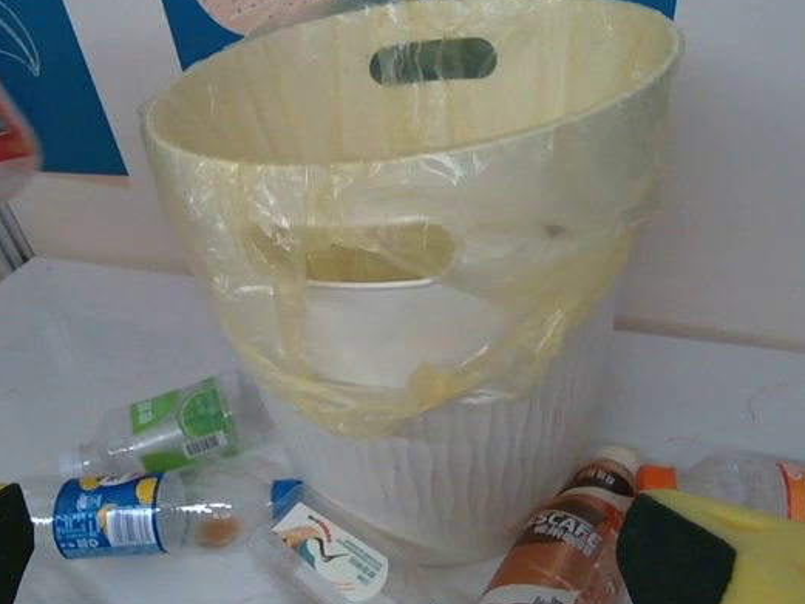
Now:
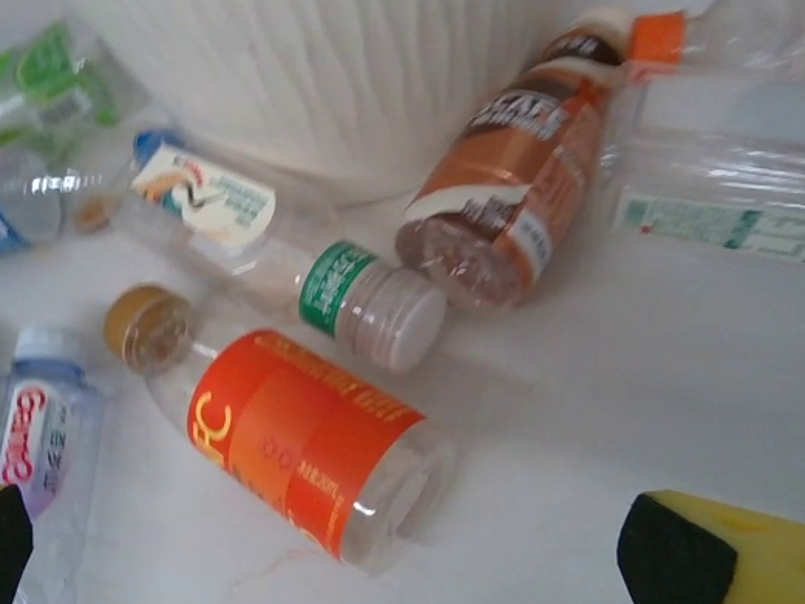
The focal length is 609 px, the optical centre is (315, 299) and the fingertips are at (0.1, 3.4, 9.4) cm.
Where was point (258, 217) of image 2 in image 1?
[375, 578]
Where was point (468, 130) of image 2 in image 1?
[530, 535]
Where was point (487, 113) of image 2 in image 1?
[544, 525]
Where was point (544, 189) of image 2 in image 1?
[589, 595]
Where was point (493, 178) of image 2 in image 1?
[552, 581]
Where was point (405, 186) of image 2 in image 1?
[473, 558]
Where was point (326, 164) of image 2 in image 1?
[421, 537]
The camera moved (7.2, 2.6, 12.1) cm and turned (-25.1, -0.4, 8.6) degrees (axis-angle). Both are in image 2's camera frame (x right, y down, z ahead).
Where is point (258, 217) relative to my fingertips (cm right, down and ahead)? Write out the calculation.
Match in image 1: (375, 578)
Lens distortion: small
With the camera's turn undone = (375, 578) rotated by (25.1, 0.4, -8.6) degrees = (392, 284)
Parallax in x = 392 - 258 = 134 px
Pixels from centre = 392 - 315 = 77 px
Depth = (focal length * move right - pixels from centre * move ahead) / parallax = (609 * 7.2 - 77 * 12.1) / 134 = (4384.8 - 931.7) / 134 = 3453.1 / 134 = 25.8 cm
Right of the camera = (x - centre x) * depth / focal length = (258 - 315) * 25.8 / 609 = -2.4 cm
Down from the camera = (y - centre y) * depth / focal length = (217 - 299) * 25.8 / 609 = -3.5 cm
Offset = (right, down, depth) - fingertips = (-2.4, -3.5, 25.8) - (0.1, 3.4, 9.4) = (-2.5, -6.9, 16.4) cm
If I closed now, would that point be between the fingertips? no
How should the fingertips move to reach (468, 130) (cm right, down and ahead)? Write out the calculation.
Match in image 1: (530, 535)
Lens distortion: small
With the camera's turn undone = (530, 535) rotated by (25.1, 0.4, -8.6) degrees = (534, 226)
Parallax in y = 226 - 130 = 96 px
Pixels from centre = 226 - 299 = -73 px
Depth = (focal length * move down - pixels from centre * move ahead) / parallax = (609 * 2.6 - (-73) * 12.1) / 96 = (1583.4 - (-883.3)) / 96 = 2466.7 / 96 = 25.7 cm
Right of the camera = (x - centre x) * depth / focal length = (468 - 315) * 25.7 / 609 = 6.5 cm
Down from the camera = (y - centre y) * depth / focal length = (130 - 299) * 25.7 / 609 = -7.1 cm
Offset = (right, down, depth) - fingertips = (6.5, -7.1, 25.7) - (0.1, 3.4, 9.4) = (6.4, -10.5, 16.3) cm
If I closed now, would that point be between the fingertips? no
